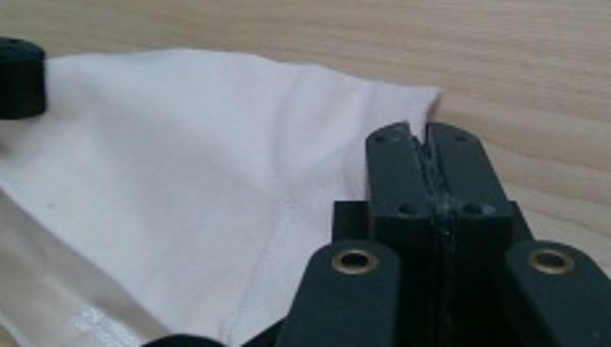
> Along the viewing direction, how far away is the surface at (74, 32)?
The surface at (74, 32) appears at a camera distance of 0.354m.
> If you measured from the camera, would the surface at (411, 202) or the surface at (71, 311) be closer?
Looking at the surface at (411, 202) and the surface at (71, 311), the camera sits closer to the surface at (411, 202).
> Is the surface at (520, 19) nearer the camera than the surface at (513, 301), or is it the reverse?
For the surface at (520, 19) versus the surface at (513, 301), closer to the camera is the surface at (513, 301).
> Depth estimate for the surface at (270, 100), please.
The camera sees the surface at (270, 100) at a depth of 0.195m.
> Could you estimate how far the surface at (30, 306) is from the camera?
The depth at the surface at (30, 306) is 0.217m.
